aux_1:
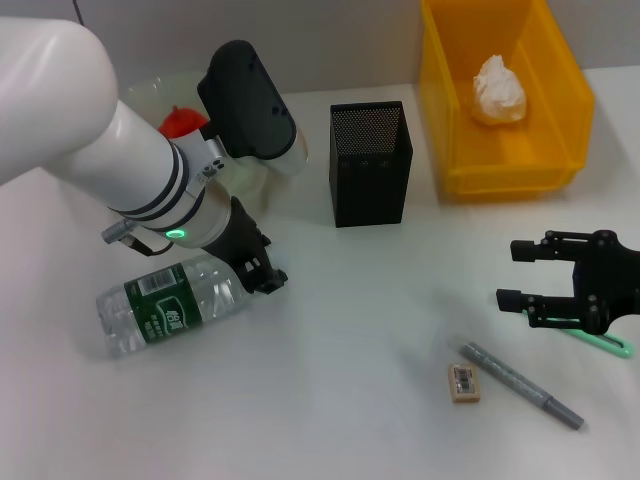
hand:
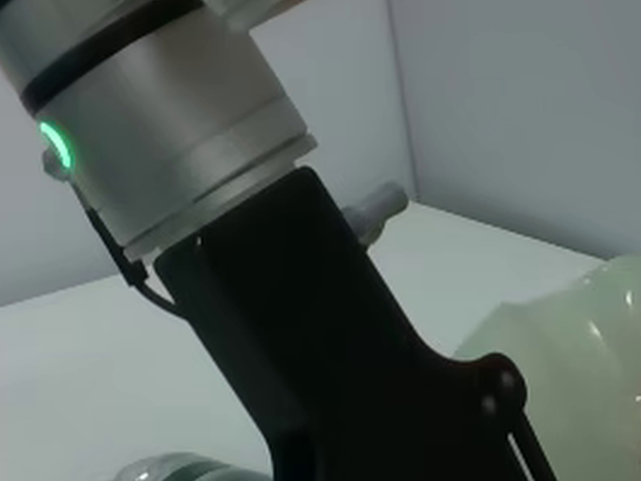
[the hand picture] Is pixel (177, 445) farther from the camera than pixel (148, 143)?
yes
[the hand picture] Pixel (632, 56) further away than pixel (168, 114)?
yes
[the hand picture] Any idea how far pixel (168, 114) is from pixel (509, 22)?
54.8 cm
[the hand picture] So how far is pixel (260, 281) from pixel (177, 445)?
32.9 cm
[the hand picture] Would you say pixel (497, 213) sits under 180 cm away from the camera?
yes
